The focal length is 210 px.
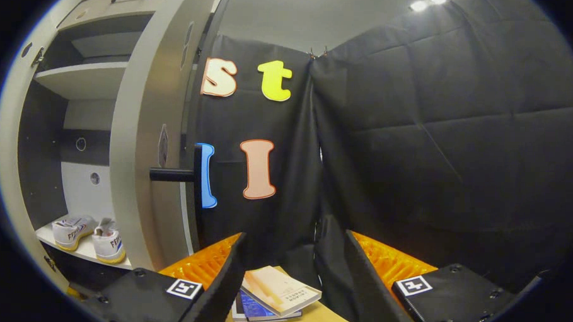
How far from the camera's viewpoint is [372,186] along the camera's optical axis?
2.311 feet

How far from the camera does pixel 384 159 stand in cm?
63.9

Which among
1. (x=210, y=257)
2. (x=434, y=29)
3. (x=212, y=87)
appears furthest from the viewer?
(x=212, y=87)

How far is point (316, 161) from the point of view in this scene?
3.354 ft

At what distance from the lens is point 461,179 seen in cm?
38.6

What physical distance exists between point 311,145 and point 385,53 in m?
0.63

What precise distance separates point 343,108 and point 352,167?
297 mm

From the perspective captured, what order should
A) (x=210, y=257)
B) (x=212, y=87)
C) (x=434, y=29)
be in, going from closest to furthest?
(x=210, y=257) → (x=434, y=29) → (x=212, y=87)

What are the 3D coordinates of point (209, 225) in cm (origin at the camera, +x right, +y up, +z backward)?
(-36.2, -34.8, -84.9)

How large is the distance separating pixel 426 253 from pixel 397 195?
0.842ft

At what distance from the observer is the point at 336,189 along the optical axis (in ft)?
2.98

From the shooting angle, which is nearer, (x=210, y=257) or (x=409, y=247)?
(x=210, y=257)

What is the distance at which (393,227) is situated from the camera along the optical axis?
606mm

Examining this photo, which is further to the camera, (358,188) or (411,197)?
(358,188)

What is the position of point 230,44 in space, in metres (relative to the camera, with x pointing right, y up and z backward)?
(-0.313, 0.708, -0.881)

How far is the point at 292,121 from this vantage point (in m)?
1.04

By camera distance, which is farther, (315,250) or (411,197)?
(315,250)

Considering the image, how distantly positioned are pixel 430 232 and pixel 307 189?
65.6 centimetres

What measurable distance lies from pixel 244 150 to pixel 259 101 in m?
0.30

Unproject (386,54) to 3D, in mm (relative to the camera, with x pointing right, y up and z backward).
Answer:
(398, 479, -619)

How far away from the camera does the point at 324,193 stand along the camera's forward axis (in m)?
1.00

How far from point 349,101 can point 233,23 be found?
2.821 ft

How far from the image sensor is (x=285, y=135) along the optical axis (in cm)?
102.3
